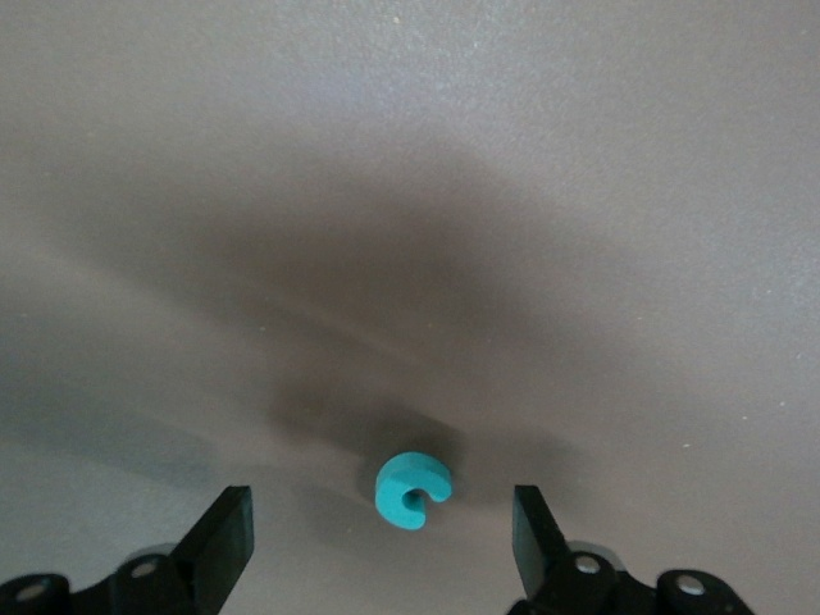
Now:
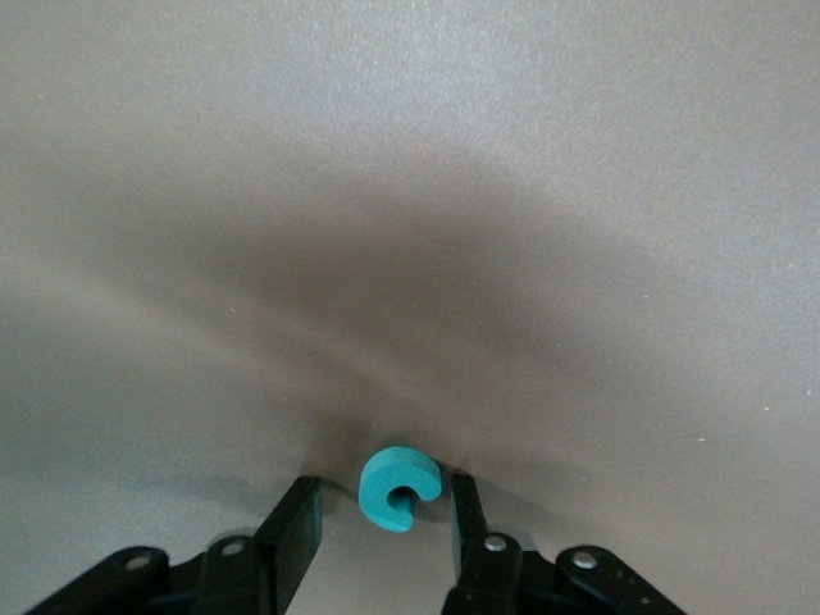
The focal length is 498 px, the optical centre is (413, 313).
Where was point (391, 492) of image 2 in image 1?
[405, 494]
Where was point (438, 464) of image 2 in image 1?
[448, 467]
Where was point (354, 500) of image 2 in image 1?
[368, 500]
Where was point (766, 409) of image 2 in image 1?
[744, 418]
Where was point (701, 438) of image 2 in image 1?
[686, 444]
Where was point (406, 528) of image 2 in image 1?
[419, 526]
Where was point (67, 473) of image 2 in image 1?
[102, 476]
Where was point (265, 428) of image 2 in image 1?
[290, 435]
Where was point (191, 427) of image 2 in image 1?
[220, 434]
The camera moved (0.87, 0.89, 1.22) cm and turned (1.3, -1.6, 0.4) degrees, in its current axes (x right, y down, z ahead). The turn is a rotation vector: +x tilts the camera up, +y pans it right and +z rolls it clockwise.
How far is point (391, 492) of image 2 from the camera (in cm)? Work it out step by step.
In image 1: (405, 494)
Lens distortion: small
Without the rotation = (405, 494) rotated by (-1.3, 1.6, -0.4) degrees = (420, 507)
Disparity in x = 420 - 391 = 29 px
Pixels from centre = 420 - 413 = 7 px
Depth = (focal length * move right - pixels from centre * move ahead) / disparity = (498 * 0.87 - 7 * 1.22) / 29 = (433.26 - 8.54) / 29 = 424.72 / 29 = 14.6 cm
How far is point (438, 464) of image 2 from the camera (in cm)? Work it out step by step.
In image 1: (448, 467)
Lens distortion: small
Without the rotation = (448, 467) rotated by (-1.3, 1.6, -0.4) degrees = (463, 480)
Disparity in x = 463 - 438 = 25 px
Pixels from centre = 463 - 413 = 50 px
Depth = (focal length * move right - pixels from centre * move ahead) / disparity = (498 * 0.87 - 50 * 1.22) / 25 = (433.26 - 61) / 25 = 372.26 / 25 = 14.9 cm
